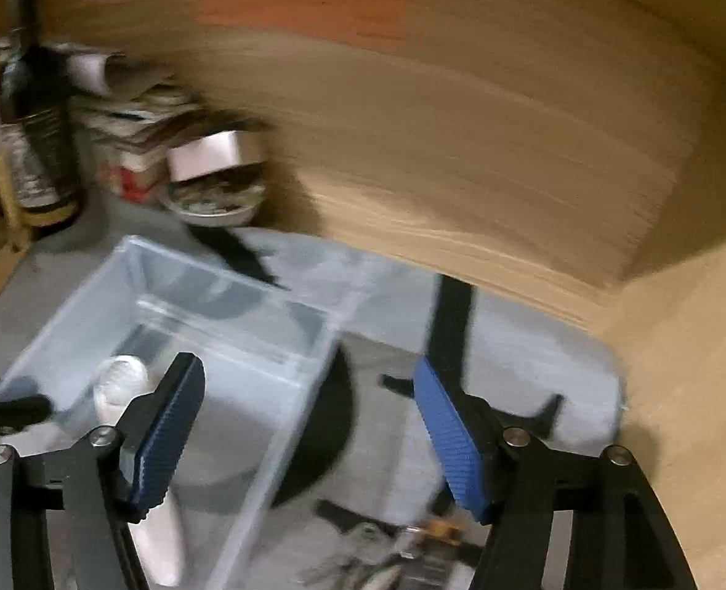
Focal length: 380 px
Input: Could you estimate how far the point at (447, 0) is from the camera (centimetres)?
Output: ~24.6cm
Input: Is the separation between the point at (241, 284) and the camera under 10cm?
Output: Nope
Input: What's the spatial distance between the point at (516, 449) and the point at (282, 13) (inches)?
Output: ~14.7in
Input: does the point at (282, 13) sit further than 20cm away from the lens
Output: Yep
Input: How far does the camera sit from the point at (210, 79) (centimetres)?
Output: ~33.2cm
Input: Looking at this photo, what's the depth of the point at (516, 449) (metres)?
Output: ~0.076m
